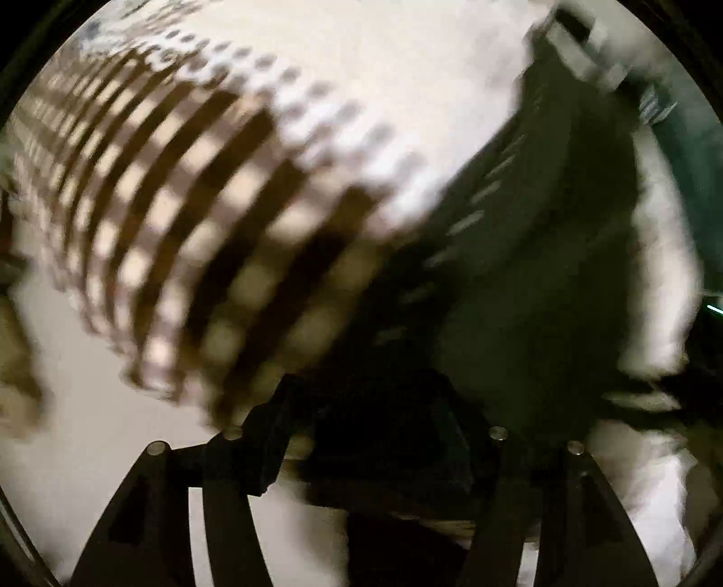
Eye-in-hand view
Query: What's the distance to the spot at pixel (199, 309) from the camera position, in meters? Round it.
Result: 0.11 meters
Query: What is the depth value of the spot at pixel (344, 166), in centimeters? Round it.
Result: 12 centimeters
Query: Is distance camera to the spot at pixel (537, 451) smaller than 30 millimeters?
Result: no
